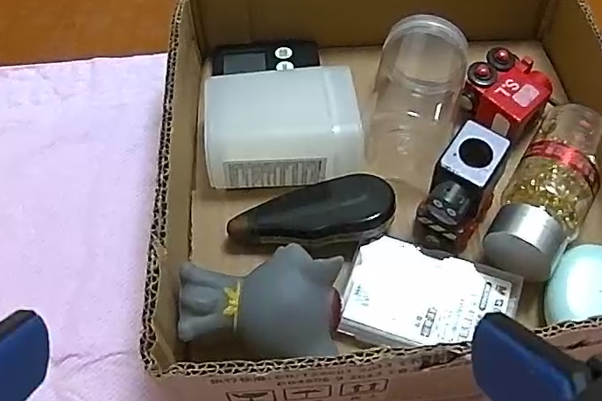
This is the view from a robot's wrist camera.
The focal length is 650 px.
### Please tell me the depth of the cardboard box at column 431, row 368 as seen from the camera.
250 millimeters

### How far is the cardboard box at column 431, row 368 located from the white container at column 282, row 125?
147 millimeters

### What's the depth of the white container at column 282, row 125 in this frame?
338 millimeters

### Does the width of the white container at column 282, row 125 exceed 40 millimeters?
yep

